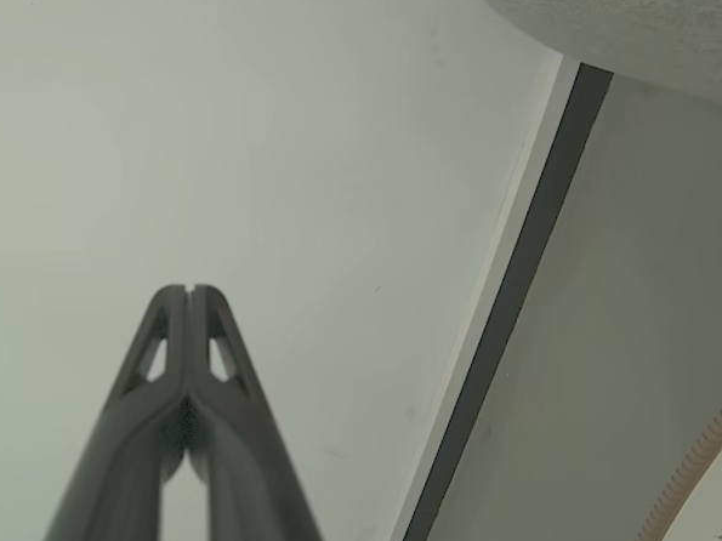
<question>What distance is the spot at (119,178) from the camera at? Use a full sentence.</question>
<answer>The camera is separated from the spot at (119,178) by 0.605 m.</answer>
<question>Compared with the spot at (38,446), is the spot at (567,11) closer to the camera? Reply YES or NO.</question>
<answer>YES</answer>
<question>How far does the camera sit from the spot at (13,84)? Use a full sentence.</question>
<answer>The picture puts the spot at (13,84) at a depth of 0.525 m.</answer>
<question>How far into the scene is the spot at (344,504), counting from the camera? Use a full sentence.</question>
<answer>The z-distance from the camera to the spot at (344,504) is 0.958 m.</answer>
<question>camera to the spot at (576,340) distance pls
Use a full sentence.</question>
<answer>The distance from the camera to the spot at (576,340) comes out to 0.765 m.</answer>
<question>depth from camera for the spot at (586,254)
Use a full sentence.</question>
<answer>The picture puts the spot at (586,254) at a depth of 0.758 m.</answer>
